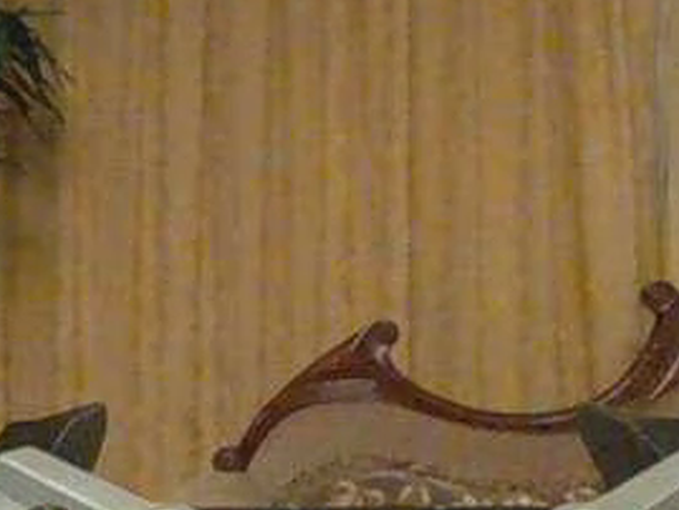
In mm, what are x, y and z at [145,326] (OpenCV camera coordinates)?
(-510, 186, 2600)

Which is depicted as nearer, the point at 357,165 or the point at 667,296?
the point at 667,296

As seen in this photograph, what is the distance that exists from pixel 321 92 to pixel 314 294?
52.3 cm

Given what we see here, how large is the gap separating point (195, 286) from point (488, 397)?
31.65 inches

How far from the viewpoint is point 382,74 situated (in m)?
2.55

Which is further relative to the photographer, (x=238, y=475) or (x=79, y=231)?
(x=79, y=231)

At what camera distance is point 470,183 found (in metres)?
2.55

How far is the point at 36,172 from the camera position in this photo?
2582 millimetres

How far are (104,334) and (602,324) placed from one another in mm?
1274

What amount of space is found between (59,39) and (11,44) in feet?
1.70

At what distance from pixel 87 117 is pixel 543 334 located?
1313 mm

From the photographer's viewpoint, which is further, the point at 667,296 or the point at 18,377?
the point at 18,377

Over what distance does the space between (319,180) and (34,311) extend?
32.44 inches

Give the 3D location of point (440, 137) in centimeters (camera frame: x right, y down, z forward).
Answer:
(25.7, -30.4, 255.0)

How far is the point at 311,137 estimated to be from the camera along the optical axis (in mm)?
2562

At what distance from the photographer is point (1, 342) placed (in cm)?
258.6

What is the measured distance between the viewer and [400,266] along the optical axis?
8.411 ft

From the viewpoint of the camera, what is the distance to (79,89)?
8.475 feet

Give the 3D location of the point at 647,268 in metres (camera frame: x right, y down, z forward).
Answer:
(0.771, 0.032, 2.534)

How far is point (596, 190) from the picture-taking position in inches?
99.02

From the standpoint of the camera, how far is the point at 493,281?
8.402 feet
